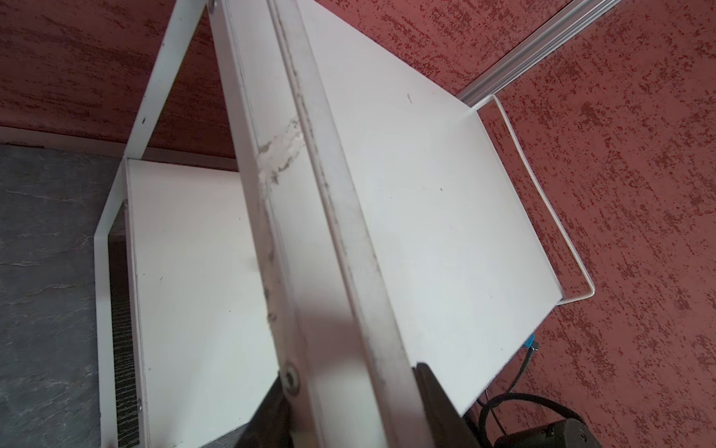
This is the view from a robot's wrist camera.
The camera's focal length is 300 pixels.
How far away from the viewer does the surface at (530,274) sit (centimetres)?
About 24.8 cm.
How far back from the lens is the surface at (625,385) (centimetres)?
About 45.9 cm.
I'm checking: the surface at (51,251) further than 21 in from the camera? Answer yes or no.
No.
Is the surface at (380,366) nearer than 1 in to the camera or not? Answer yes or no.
No.
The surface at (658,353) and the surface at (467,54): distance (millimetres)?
About 505 mm.
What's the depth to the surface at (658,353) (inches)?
About 17.1 in.
